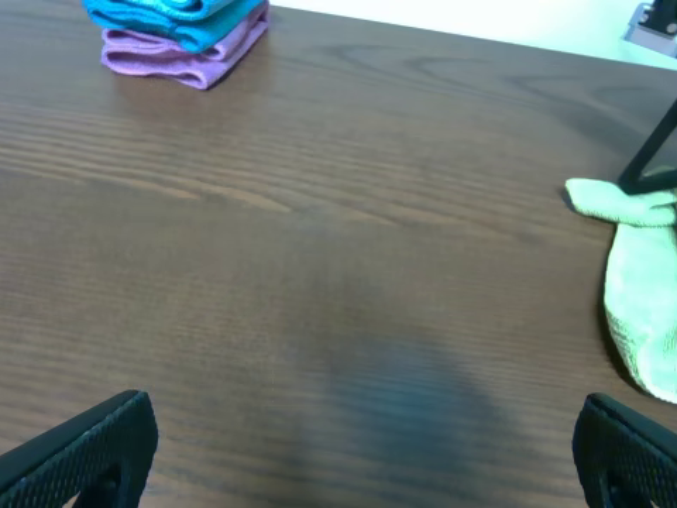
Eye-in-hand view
<question>closest to cam between the surface at column 543, row 443 and the surface at column 650, row 81?</question>
<answer>The surface at column 543, row 443</answer>
<question>In this image, which is closer: the surface at column 230, row 138 or the surface at column 490, row 38?</question>
<answer>The surface at column 230, row 138</answer>
<question>Which has the lower depth value, the surface at column 230, row 442 or the surface at column 346, row 191?</question>
<answer>The surface at column 230, row 442</answer>
<question>Guess how far the surface at column 52, row 421 is from the lens. Use centimeters.</question>
<answer>21.2 centimeters</answer>
<question>So how far is the surface at column 543, row 443 from the surface at column 346, row 191 (centimeters)?</question>
<answer>20.7 centimeters</answer>
<question>How far would I have to move to get from the surface at column 650, row 81 to the surface at column 490, row 38 in a straight line (centimeters)?</question>
<answer>20.1 centimeters</answer>
<question>how far the surface at column 230, row 442 from the surface at column 230, row 138
Use centimeters.</question>
<answer>23.8 centimeters</answer>
